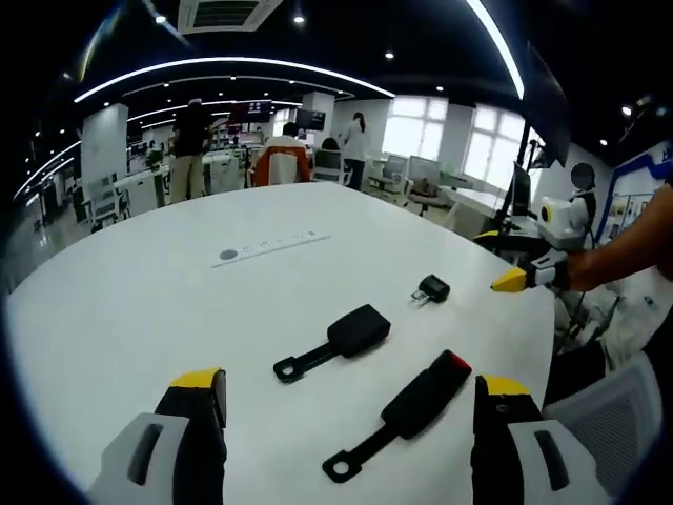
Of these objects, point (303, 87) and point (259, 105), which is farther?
point (303, 87)

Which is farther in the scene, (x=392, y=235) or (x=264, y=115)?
(x=264, y=115)

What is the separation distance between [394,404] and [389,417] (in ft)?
0.048

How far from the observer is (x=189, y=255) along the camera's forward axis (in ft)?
1.352

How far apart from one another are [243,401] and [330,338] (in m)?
0.134

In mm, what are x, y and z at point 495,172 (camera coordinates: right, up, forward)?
(2666, 1816, 3066)

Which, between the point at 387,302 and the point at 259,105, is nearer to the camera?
the point at 387,302

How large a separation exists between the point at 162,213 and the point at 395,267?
864mm

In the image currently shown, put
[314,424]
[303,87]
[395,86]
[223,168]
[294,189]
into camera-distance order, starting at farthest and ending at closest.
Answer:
1. [303,87]
2. [395,86]
3. [223,168]
4. [294,189]
5. [314,424]

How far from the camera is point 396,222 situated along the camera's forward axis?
0.721 m

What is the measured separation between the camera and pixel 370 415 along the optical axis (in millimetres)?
203

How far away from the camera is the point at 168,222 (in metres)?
0.552

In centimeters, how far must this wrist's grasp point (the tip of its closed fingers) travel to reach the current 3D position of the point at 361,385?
13.9

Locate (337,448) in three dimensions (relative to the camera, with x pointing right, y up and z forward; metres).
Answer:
(-0.010, -0.171, 0.168)

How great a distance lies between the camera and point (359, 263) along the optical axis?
0.463 m

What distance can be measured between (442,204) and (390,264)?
7.716 ft

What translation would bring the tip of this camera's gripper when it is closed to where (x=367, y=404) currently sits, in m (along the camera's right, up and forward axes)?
(0.018, -0.086, 0.099)

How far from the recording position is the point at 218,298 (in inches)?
12.55

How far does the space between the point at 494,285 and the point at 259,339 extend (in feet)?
1.059

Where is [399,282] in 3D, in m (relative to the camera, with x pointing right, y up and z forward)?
(0.100, -0.018, 0.423)

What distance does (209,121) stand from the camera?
1760 mm

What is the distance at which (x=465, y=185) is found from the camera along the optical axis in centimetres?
338.3

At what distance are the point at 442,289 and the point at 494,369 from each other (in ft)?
0.579

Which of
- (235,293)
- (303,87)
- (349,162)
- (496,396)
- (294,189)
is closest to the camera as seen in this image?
(496,396)

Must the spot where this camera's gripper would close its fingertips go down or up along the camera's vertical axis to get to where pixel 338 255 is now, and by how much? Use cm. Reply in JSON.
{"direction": "up", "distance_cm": 9.7}

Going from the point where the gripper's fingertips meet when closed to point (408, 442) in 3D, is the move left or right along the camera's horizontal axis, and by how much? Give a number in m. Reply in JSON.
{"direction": "right", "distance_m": 0.060}

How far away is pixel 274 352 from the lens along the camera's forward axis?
257 mm
